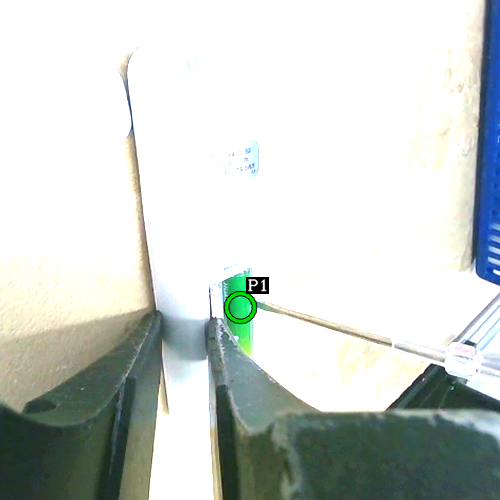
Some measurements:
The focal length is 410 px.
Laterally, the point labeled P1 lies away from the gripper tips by 2.1 cm right.
